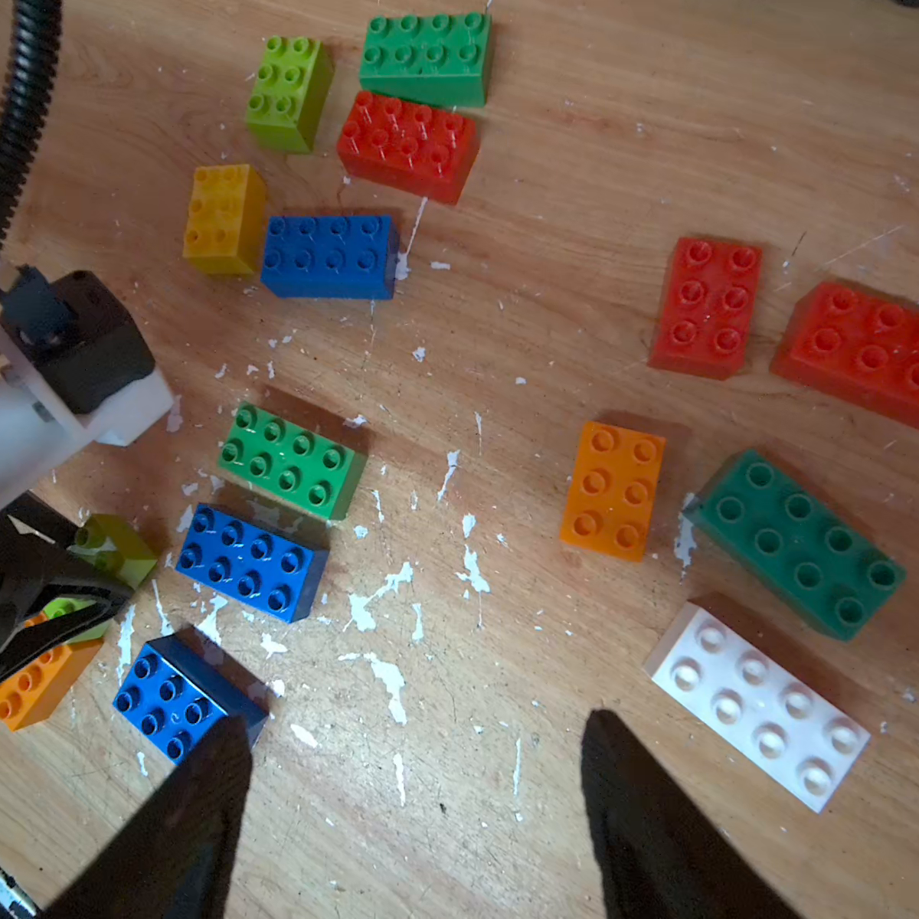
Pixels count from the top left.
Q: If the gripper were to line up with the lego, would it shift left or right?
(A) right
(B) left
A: B
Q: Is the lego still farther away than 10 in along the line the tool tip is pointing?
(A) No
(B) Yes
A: A
